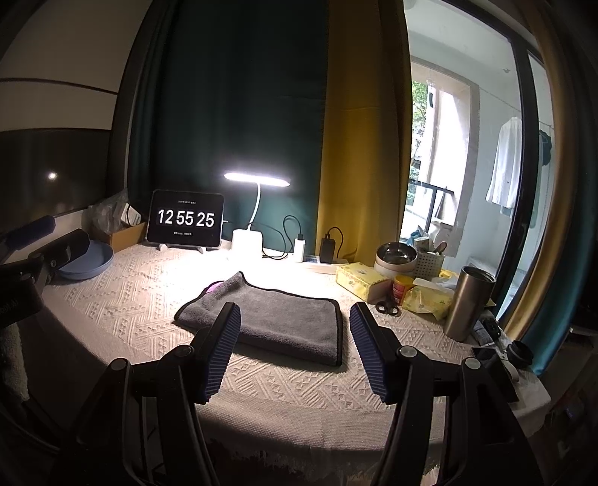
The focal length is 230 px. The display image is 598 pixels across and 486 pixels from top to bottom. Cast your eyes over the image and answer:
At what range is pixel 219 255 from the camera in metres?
0.682

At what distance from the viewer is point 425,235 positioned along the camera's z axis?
65.0cm

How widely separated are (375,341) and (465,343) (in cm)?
48.1

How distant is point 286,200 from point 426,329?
1.741 ft

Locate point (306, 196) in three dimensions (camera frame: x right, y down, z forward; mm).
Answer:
(22, -143, 703)

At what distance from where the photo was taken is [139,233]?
62.6 centimetres

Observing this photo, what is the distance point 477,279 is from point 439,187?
7.336 ft

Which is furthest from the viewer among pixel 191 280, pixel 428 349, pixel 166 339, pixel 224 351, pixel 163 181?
pixel 163 181

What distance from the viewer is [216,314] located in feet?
1.281

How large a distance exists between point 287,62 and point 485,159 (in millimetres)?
2311

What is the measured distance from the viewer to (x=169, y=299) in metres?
0.426

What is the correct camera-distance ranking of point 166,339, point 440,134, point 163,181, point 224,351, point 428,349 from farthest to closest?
1. point 440,134
2. point 163,181
3. point 428,349
4. point 166,339
5. point 224,351

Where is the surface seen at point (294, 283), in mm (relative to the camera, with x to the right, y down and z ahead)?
(-13, 104, 596)

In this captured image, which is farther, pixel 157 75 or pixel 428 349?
pixel 157 75

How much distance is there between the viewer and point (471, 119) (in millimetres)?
1660

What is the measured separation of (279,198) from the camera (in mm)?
706

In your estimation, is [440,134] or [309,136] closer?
[309,136]

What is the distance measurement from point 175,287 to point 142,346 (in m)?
0.201

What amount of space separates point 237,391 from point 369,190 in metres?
0.592

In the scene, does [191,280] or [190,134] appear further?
[190,134]

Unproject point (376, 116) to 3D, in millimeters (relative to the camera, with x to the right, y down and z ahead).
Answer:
(219, -354, 557)

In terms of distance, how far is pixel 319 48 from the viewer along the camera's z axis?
1.732 feet

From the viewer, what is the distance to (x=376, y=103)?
0.544 metres
